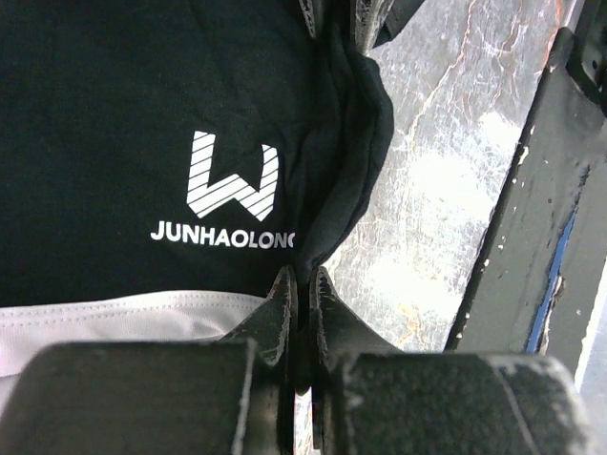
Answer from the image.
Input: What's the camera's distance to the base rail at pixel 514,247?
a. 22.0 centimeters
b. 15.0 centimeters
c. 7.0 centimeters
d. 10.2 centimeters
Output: a
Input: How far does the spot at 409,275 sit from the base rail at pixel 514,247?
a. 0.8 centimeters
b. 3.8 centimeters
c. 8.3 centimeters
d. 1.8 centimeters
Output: c
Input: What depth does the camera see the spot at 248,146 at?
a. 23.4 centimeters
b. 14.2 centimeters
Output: b
